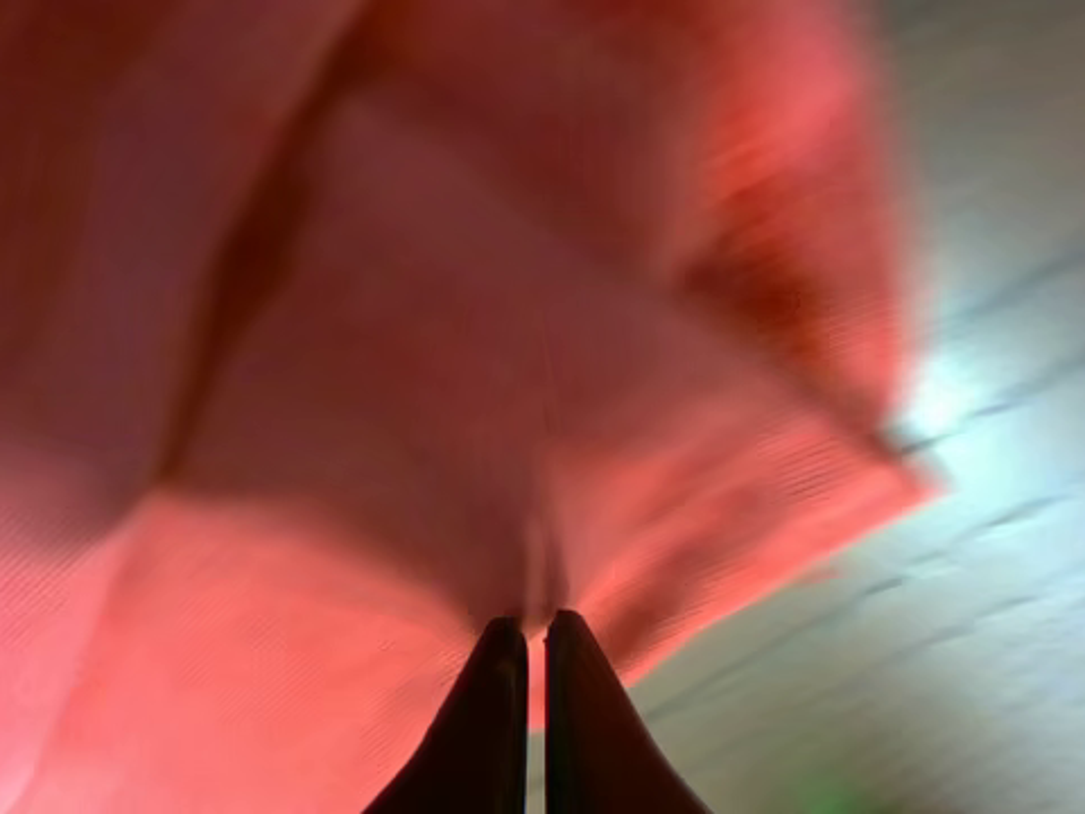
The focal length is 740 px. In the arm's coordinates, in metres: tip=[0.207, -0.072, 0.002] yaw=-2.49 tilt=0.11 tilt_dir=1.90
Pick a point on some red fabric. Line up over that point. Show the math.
Red fabric: at (362, 313)
Where the gripper would land: (537, 574)
Error right in the picture ≈ -0.021 m
Error up in the picture ≈ 0.043 m
Picture right, in the arm's axes = (cos(yaw), sin(yaw)) = (cos(-2.49), sin(-2.49)) = (-0.795, -0.606)
Picture up, in the arm's axes = (-sin(yaw), cos(yaw)) = (0.606, -0.795)
Move = error right * picture right + error up * picture up = -0.021 * (-0.795, -0.606) + 0.043 * (0.606, -0.795) = (0.043, -0.021) m
Target = tip + move = (0.207, -0.072) + (0.043, -0.021) = (0.250, -0.093) m
Distance to move = sqrt(0.043^2 + (-0.021)^2) = 0.048 m
Lined up before moving (within 0.02 m)? 0.048 >= 0.02, so no
